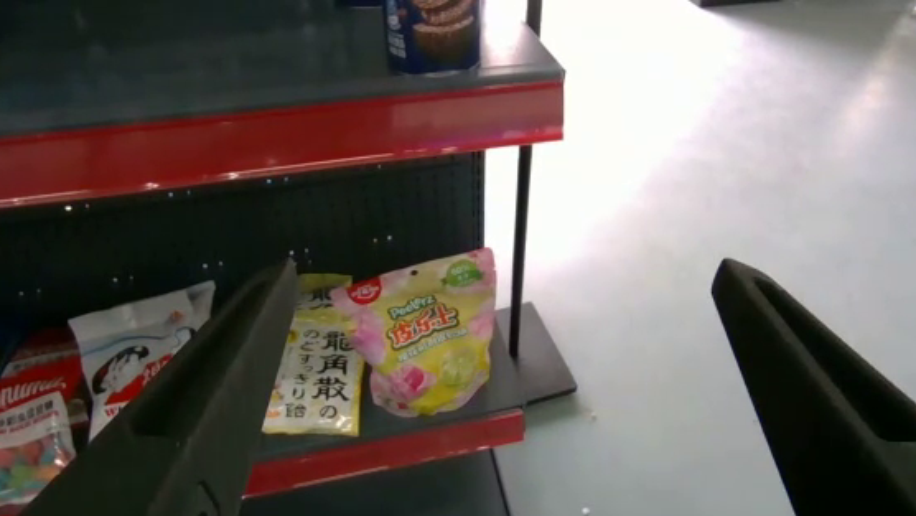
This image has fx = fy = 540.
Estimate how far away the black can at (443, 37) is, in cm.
35.0
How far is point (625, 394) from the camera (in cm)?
138.2
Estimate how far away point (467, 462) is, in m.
1.046
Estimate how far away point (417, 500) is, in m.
0.997
